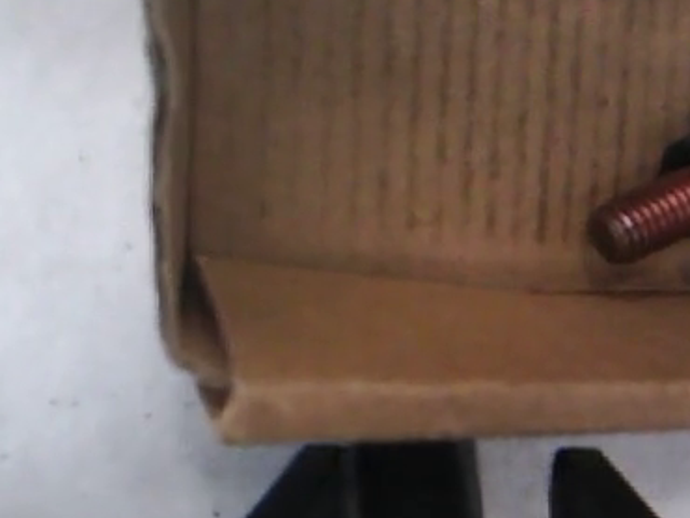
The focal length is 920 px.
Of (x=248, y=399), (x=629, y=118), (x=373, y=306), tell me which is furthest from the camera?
(x=629, y=118)

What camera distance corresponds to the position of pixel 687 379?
9.9 cm

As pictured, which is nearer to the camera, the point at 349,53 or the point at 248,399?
the point at 248,399

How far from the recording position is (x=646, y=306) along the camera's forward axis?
0.130 metres

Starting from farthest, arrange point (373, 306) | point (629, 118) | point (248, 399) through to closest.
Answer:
point (629, 118) → point (373, 306) → point (248, 399)

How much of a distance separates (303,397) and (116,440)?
4.5cm

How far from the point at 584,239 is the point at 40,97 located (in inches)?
3.02

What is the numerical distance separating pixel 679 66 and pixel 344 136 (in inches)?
2.14

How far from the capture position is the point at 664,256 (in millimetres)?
140

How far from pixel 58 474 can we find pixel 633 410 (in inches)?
2.81

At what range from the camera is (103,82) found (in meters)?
0.117

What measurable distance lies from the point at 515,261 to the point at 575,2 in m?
0.039

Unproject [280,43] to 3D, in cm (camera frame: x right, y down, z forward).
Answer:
(-0.8, -2.8, 12.0)

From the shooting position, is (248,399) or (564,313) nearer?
(248,399)

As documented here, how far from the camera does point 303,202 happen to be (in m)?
0.123

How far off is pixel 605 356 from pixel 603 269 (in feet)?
0.113

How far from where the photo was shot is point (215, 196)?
0.120 metres

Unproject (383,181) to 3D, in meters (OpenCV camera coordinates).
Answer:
(0.005, -0.011, 0.126)

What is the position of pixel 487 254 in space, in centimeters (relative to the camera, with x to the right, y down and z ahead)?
(2.0, -0.1, 13.1)

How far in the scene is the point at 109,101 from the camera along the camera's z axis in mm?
117

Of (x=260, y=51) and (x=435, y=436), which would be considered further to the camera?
(x=260, y=51)

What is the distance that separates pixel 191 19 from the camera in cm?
11.4

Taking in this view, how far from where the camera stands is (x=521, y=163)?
132 millimetres
